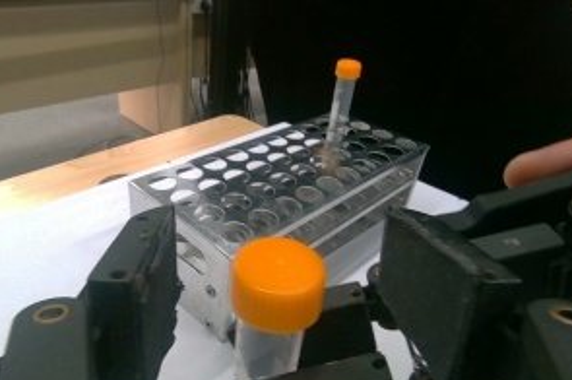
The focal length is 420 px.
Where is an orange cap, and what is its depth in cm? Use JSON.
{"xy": [278, 266], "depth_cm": 9.3}
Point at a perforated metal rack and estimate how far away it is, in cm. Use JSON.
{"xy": [278, 187], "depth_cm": 29.1}
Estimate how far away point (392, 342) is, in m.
0.283
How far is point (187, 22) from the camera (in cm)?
167.3
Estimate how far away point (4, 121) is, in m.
2.186
